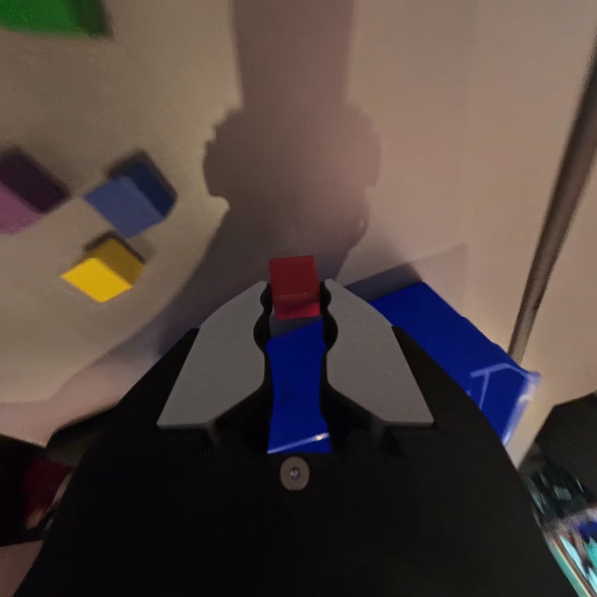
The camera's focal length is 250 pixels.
Tell me whether the spot at [548, 316] is closer to the camera than the spot at [318, 376]. Return JSON. -> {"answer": false}
the spot at [48, 140] further than 10 inches from cam
Return JSON. -> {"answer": false}
please estimate depth for the spot at [156, 499]
Use inches. Return JSON. -> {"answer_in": 1.8}
What's the camera depth reading for the spot at [356, 283]? Use inches. Return JSON. -> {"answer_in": 8.2}
